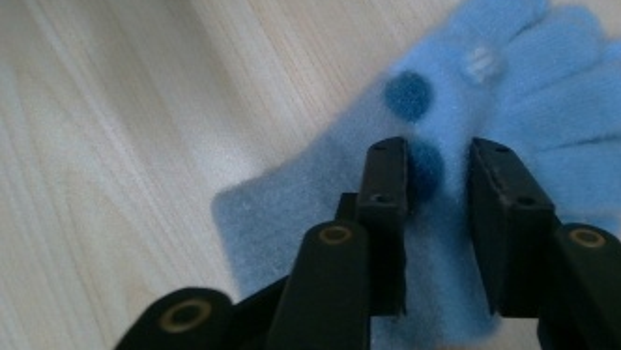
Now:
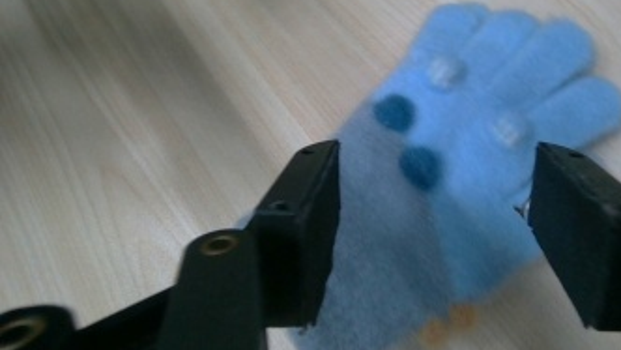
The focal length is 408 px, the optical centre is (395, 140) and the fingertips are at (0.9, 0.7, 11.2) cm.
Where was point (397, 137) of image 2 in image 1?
[403, 124]
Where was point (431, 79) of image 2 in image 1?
[467, 66]
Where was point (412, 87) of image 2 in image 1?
[439, 65]
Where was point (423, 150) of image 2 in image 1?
[433, 151]
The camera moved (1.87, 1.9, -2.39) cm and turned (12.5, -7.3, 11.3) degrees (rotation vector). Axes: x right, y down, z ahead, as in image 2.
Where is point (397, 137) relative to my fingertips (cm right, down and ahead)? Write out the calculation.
Same point in image 1: (403, 124)
Lens distortion: small
With the camera's turn undone = (403, 124) rotated by (-12.5, 7.3, -11.3) degrees = (461, 207)
Parallax in y = 207 − 137 = 70 px
Pixels from centre = 207 − 140 = 67 px
Depth = (focal length × move down − pixels from centre × move ahead) ÷ parallax = (408 × 1.9 − 67 × (-2.39)) ÷ 70 = (775.2 − (-160.13)) ÷ 70 = 935.33 ÷ 70 = 13.4 cm
Right of the camera = (x − centre x) × depth ÷ focal length = (397 − 395) × 13.4 ÷ 408 = 0.1 cm
Down from the camera = (y − centre y) × depth ÷ focal length = (137 − 140) × 13.4 ÷ 408 = -0.1 cm
From the fingertips = (right, down, depth) − fingertips = (0.1, -0.1, 13.4) − (0.9, 0.7, 11.2) = (-0.8, -0.8, 2.2) cm
Would the fingertips close on that exact spot? no
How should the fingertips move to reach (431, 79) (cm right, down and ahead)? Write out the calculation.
Same point in image 1: (467, 66)
Lens distortion: small
With the camera's turn undone = (467, 66) rotated by (-12.5, 7.3, -11.3) degrees = (513, 137)
Parallax in x = 513 − 431 = 82 px
Pixels from centre = 513 − 395 = 118 px
Depth = (focal length × move right − pixels from centre × move ahead) ÷ parallax = (408 × 1.87 − 118 × (-2.39)) ÷ 82 = (762.96 − (-282.02)) ÷ 82 = 1044.98 ÷ 82 = 12.7 cm
Right of the camera = (x − centre x) × depth ÷ focal length = (431 − 395) × 12.7 ÷ 408 = 1.1 cm
Down from the camera = (y − centre y) × depth ÷ focal length = (79 − 140) × 12.7 ÷ 408 = -1.9 cm
From the fingertips = (right, down, depth) − fingertips = (1.1, -1.9, 12.7) − (0.9, 0.7, 11.2) = (0.2, -2.6, 1.5) cm
Would the fingertips close on that exact spot? no
